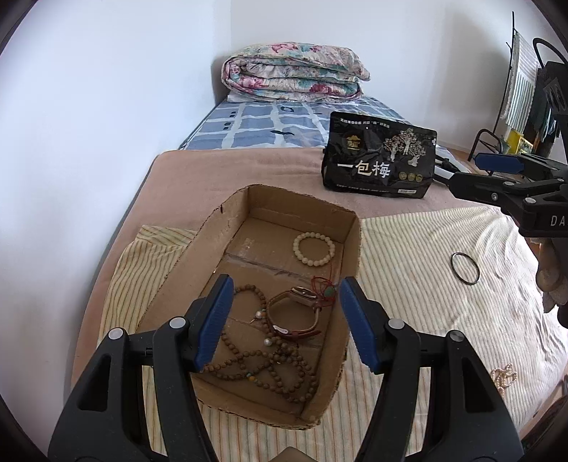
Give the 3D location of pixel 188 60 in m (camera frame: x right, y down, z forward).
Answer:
(-0.328, -0.577, 0.540)

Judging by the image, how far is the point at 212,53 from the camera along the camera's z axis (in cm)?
74.2

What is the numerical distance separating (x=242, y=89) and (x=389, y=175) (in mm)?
850

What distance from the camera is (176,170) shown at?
438mm

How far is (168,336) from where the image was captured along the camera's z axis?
6.4 cm

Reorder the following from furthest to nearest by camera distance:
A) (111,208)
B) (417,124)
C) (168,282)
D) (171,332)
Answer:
(417,124) > (111,208) > (168,282) > (171,332)

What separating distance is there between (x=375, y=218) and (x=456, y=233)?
0.608ft

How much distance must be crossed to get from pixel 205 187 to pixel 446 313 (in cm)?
46.4

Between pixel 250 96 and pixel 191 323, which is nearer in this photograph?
pixel 191 323

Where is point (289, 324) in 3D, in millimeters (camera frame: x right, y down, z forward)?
(6, 102, 228)

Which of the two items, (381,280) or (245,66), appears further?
(245,66)

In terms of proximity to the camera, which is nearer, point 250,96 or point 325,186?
point 325,186

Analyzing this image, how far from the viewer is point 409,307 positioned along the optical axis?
244mm

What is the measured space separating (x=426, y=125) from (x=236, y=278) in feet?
6.670

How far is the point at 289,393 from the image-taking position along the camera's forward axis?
17.1 cm

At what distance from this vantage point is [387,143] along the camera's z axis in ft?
1.195

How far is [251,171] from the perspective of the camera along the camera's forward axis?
1.489ft

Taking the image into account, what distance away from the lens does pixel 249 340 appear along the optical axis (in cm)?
21.2

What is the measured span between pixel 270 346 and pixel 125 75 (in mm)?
519

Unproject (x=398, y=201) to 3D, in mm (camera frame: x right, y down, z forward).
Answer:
(232, -58, 405)

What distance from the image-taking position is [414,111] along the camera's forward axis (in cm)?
140.5

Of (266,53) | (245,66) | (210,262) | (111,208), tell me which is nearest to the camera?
(210,262)

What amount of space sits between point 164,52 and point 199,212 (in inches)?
18.61
